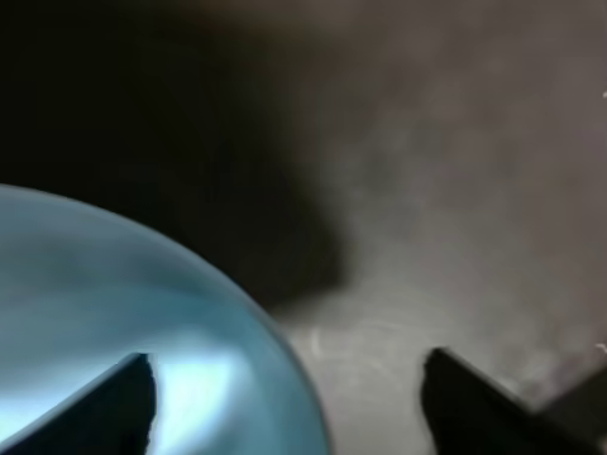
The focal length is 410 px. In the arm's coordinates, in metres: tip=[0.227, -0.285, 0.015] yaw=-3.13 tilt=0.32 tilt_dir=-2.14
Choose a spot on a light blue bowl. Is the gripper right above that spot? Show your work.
Light blue bowl: at (33, 288)
Going straight down, the gripper lands at: (268, 342)
Gap right in the image ≈ -0.057 m
Gap up in the image ≈ 0.019 m
Image right, in the arm's axes = (cos(yaw), sin(yaw)) = (cos(-3.13), sin(-3.13)) = (-1.000, -0.012)
Image up, in the arm's axes = (-sin(yaw), cos(yaw)) = (0.012, -1.000)
Move = gap right × image right + gap up × image up = -0.057 × (-1.000, -0.012) + 0.019 × (0.012, -1.000) = (0.057, -0.018) m
Target = tip + move = (0.227, -0.285) + (0.057, -0.018) = (0.284, -0.303) m
Length of the move = √(0.057² + (-0.018)²) = 0.060 m
Lined up (within 0.02 m)? 0.060 ≥ 0.02, so no
